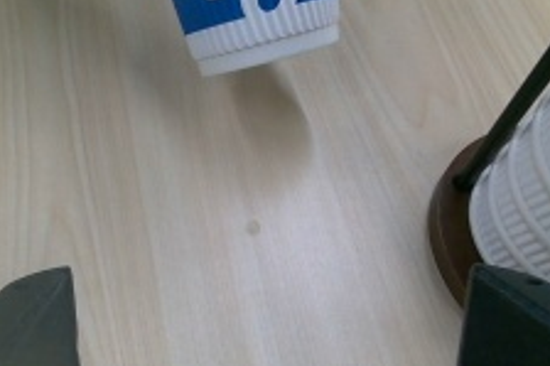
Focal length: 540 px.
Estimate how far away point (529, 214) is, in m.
0.172
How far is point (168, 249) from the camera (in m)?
0.216
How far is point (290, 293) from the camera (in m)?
0.209
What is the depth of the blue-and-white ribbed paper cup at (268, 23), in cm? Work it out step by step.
Actual size ≈ 5.7 cm
Opposite edges: (180, 23), (337, 23)
Size in the image = 337 - 180 = 157 px
Depth = focal length × actual size / size in the image = 540 × 5.7 / 157 = 19.6 cm
